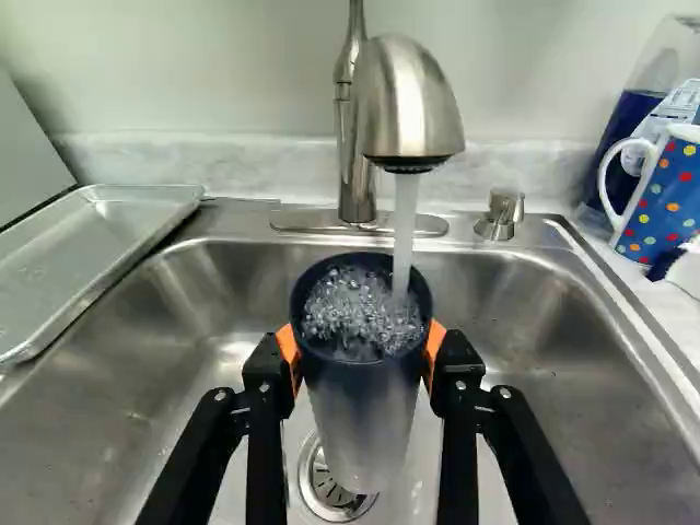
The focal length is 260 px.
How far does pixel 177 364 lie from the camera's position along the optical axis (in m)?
0.375

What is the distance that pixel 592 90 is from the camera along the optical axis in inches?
13.54

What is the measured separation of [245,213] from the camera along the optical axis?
0.415m

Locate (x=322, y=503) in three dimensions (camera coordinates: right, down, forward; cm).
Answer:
(-4.7, 28.4, 31.7)

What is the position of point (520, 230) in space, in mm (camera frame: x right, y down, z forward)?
(230, -61, 376)

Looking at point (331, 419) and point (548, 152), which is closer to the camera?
point (331, 419)

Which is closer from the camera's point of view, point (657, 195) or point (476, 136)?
point (657, 195)

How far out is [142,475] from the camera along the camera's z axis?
30.8 centimetres

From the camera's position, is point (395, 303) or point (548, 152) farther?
point (548, 152)

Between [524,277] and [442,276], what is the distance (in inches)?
4.01

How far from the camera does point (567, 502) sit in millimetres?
78

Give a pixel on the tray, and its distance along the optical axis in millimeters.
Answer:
[88, 254], 345 millimeters

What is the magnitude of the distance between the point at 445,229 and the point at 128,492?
19.92 inches

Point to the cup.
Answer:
(362, 399)

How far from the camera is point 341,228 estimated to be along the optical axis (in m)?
0.364

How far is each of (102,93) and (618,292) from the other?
0.759 meters

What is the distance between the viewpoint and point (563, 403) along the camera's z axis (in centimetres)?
28.9

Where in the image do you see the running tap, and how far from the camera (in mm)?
(411, 103), 112 mm

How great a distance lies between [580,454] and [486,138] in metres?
0.409

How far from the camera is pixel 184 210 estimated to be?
15.00 inches
